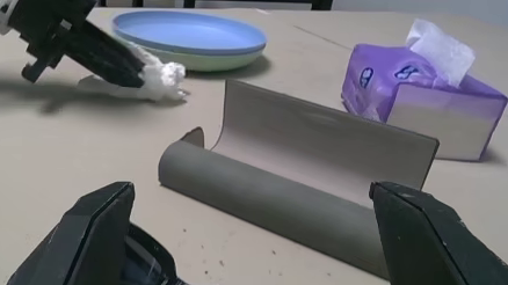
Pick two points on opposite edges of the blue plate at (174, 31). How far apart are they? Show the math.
Real size ≈ 18.1 cm
Edges: (114, 25), (265, 41)
Size in the image = sqrt((265 - 114)^2 + (41 - 25)^2) = 152 px
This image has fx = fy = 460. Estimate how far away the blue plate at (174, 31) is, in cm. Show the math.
Depth = focal length * real size / size in the image = 460 * 18.1 / 152 = 54.8 cm
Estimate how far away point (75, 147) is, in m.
0.321
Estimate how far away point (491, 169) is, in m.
0.377
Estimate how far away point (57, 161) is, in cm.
30.1
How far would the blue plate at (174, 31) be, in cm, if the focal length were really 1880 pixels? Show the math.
Depth = focal length * real size / size in the image = 1880 * 18.1 / 152 = 223.9 cm
